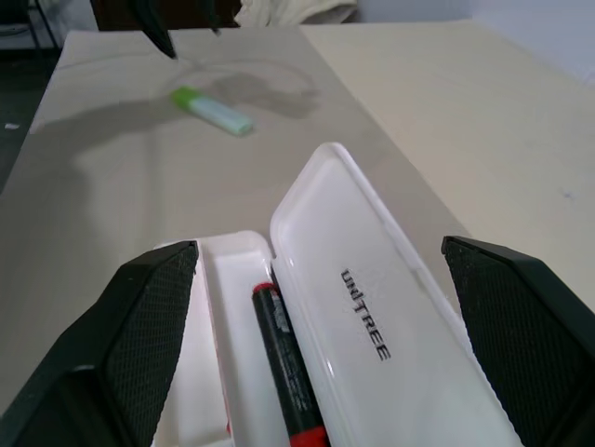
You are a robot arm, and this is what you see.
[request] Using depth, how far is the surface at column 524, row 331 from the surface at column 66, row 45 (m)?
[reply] A straight line from the surface at column 524, row 331 to the surface at column 66, row 45 would be 0.652 m long.
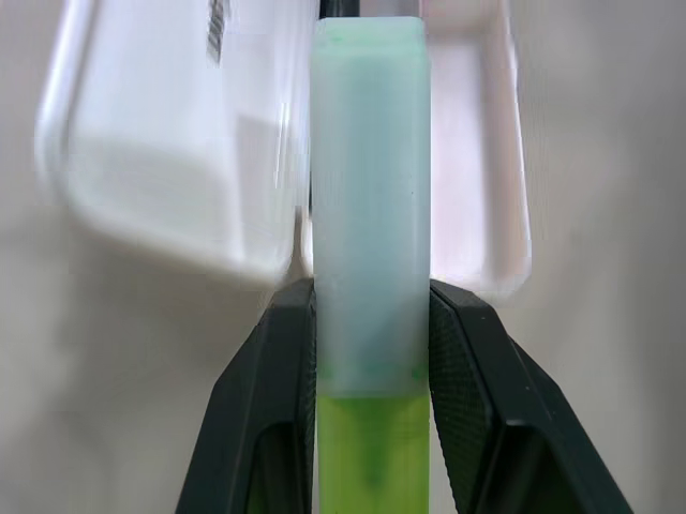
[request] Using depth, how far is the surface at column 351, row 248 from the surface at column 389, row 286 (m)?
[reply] A straight line from the surface at column 351, row 248 to the surface at column 389, row 286 would be 0.011 m long.
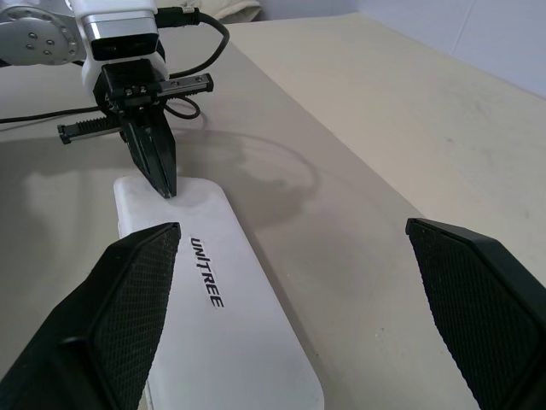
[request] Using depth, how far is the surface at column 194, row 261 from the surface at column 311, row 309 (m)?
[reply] A straight line from the surface at column 194, row 261 to the surface at column 311, row 309 would be 0.084 m long.
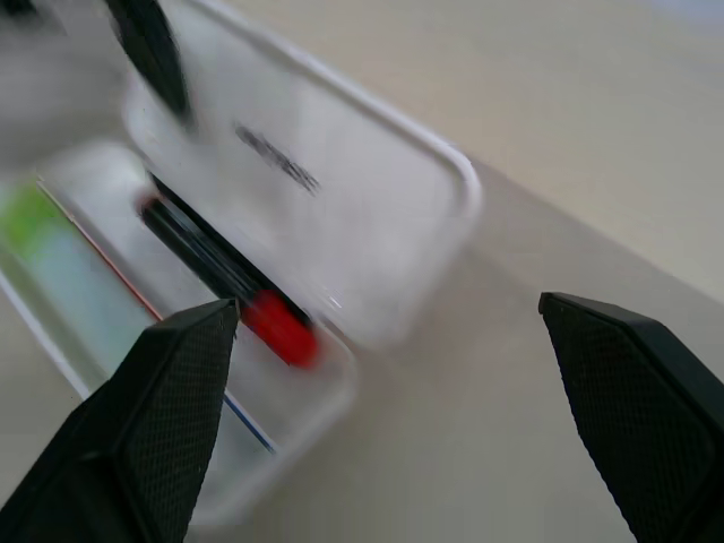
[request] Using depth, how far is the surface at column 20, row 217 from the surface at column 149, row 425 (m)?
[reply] A straight line from the surface at column 20, row 217 to the surface at column 149, row 425 would be 0.239 m long.
